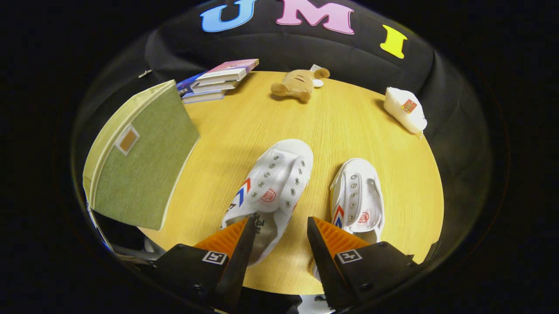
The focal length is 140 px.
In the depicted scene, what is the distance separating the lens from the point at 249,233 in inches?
4.59

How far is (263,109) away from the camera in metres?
0.358

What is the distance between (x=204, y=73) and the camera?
1.355ft

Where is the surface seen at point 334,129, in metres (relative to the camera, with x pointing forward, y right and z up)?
(0.308, 0.118, 0.087)

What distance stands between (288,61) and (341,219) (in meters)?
0.729

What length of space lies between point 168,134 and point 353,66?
76.8 cm

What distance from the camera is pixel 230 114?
0.350 metres

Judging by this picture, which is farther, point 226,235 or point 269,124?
point 269,124

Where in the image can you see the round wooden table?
(358, 117)

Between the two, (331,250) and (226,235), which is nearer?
(331,250)

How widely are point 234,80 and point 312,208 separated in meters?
0.425

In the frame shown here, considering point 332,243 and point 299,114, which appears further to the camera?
point 299,114

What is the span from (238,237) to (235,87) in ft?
1.765

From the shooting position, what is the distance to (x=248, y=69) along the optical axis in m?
0.374

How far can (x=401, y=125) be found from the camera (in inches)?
13.13

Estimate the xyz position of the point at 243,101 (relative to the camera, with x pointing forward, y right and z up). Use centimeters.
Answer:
(38.4, -12.0, 21.2)

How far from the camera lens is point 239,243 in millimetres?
91

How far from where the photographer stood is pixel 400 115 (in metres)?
0.303
